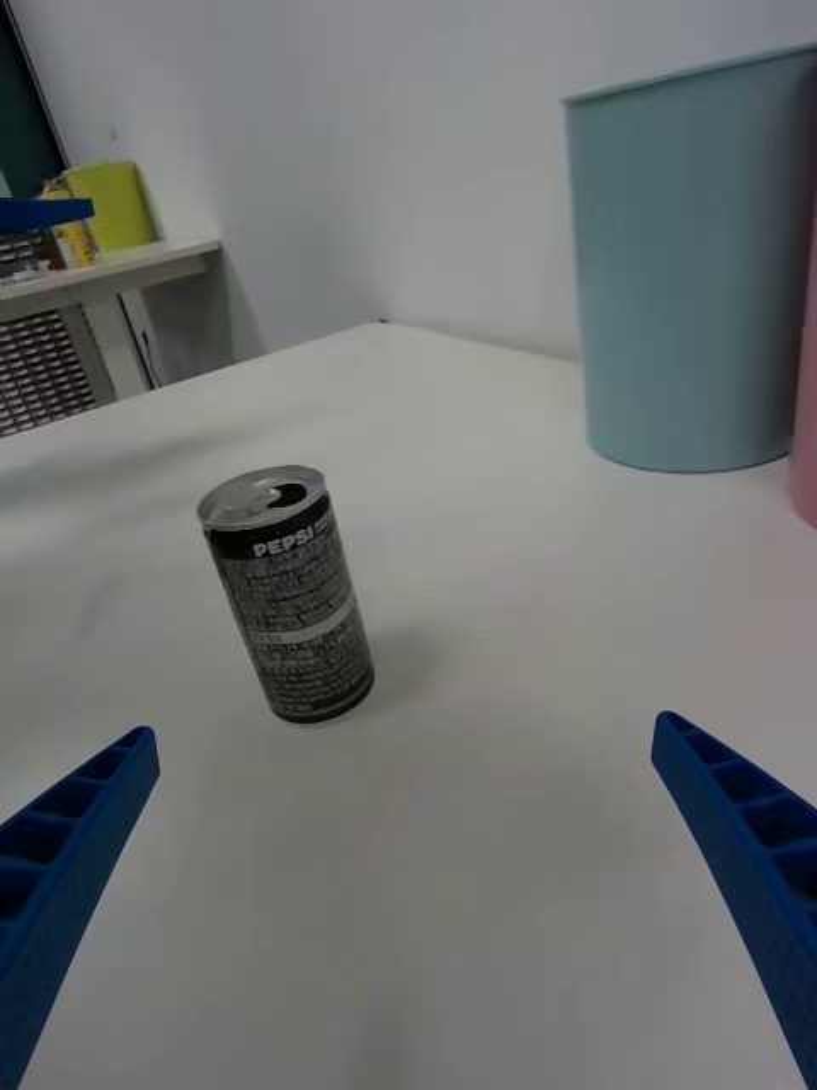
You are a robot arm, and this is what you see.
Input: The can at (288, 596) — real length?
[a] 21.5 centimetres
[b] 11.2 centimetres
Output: [b]
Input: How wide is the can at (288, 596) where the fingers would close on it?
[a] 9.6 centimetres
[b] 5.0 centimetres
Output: [b]
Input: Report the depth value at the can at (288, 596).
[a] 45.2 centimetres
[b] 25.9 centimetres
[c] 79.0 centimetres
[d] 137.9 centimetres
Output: [b]
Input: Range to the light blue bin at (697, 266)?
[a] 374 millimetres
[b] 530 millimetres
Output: [a]
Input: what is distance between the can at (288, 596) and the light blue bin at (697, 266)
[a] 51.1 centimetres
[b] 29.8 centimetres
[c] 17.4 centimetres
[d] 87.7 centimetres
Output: [b]
